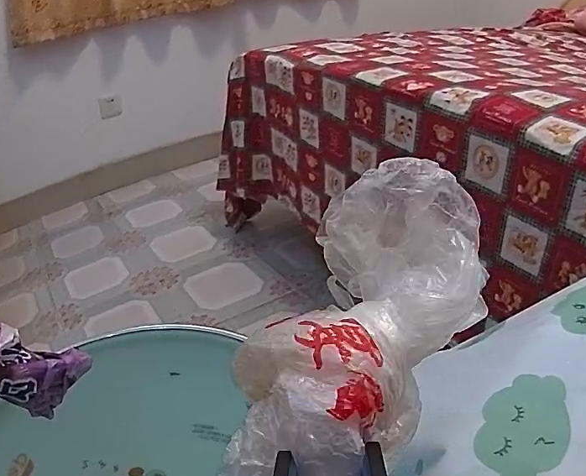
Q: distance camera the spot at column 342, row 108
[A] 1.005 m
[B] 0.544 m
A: A
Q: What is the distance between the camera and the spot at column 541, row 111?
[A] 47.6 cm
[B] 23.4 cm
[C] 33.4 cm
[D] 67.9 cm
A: D
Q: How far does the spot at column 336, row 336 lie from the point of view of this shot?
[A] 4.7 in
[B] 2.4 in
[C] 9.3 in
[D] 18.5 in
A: A
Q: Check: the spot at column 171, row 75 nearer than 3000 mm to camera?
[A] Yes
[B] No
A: A
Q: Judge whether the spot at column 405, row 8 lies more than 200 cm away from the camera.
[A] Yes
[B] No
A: A
